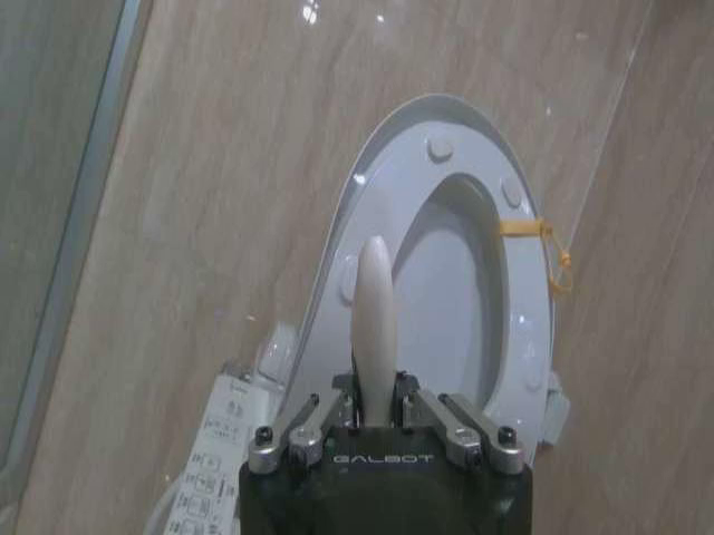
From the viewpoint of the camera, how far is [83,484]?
728 mm

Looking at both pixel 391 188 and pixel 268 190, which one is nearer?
pixel 391 188

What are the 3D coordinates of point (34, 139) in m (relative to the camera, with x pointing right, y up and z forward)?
(-0.545, 0.169, 0.605)

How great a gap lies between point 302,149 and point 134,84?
1.083 ft

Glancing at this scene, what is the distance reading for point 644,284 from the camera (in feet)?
2.50

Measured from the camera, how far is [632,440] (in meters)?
0.70

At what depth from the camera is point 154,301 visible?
736 millimetres

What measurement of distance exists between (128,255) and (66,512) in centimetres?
40.8

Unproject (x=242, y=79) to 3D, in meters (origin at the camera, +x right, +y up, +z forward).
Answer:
(-0.237, 0.297, 0.735)

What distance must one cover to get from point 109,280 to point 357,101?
577mm

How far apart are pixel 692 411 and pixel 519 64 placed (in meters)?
0.64

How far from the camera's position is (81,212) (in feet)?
2.23

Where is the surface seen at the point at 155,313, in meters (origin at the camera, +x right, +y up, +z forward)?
(-0.415, -0.062, 0.738)

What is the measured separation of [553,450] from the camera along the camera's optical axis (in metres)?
0.85

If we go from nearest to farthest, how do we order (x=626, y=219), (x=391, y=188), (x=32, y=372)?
(x=391, y=188)
(x=32, y=372)
(x=626, y=219)

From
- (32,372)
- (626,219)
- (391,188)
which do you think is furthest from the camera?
(626,219)

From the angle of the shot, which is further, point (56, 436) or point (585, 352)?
point (585, 352)

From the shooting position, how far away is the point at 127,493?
0.75 m

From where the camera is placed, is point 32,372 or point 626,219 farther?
point 626,219

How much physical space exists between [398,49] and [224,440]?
0.68 m

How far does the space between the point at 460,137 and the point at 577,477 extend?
643mm

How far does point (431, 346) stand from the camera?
1.920 ft

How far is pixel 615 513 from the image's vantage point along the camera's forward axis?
0.70 metres
